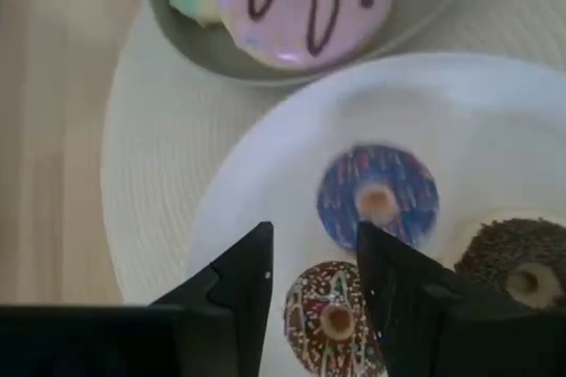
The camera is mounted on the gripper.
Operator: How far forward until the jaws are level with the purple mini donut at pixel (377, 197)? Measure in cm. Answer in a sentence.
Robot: Counting only the direction the gripper points, the purple mini donut at pixel (377, 197) is ahead of the jaw tips by 3.2 cm.
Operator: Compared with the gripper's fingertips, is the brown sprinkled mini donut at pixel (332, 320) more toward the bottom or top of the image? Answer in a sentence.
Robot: The brown sprinkled mini donut at pixel (332, 320) is nearer the bottom of the image than the gripper's fingertips.
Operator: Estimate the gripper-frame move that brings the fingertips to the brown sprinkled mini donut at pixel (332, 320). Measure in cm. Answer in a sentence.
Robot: The TCP reaches the brown sprinkled mini donut at pixel (332, 320) after a tool-frame translation of 0.8 cm to the right, 4.1 cm down and 1.1 cm forward.
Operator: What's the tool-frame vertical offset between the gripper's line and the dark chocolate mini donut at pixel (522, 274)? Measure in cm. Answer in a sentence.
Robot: In the gripper's own frame, the dark chocolate mini donut at pixel (522, 274)'s up/down displacement from the approach line is 1.3 cm down.
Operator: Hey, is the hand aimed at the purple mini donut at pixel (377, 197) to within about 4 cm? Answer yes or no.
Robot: yes
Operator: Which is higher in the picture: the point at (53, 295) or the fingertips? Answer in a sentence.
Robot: In the picture, the fingertips appear higher than the point at (53, 295).
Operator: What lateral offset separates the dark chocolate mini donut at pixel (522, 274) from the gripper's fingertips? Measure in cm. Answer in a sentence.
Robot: The lateral offset of the dark chocolate mini donut at pixel (522, 274) from the gripper fingertips is 7.0 cm to the right.
